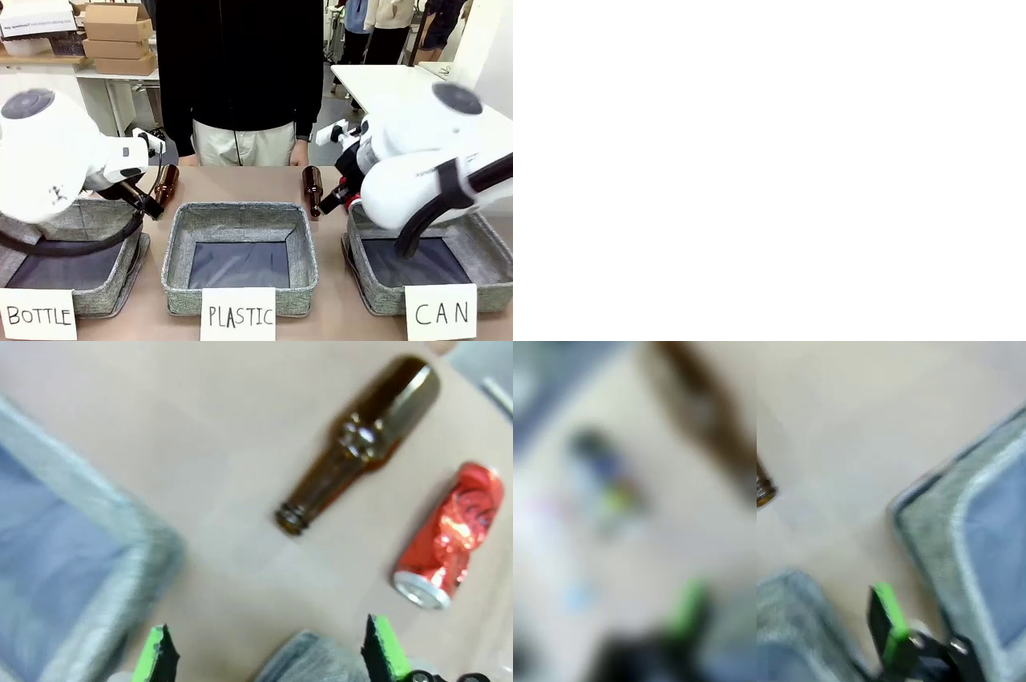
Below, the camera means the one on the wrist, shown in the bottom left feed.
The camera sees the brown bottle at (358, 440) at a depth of 0.244 metres.
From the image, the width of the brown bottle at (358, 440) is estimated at 0.045 metres.
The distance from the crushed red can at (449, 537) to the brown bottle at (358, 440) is 0.104 metres.
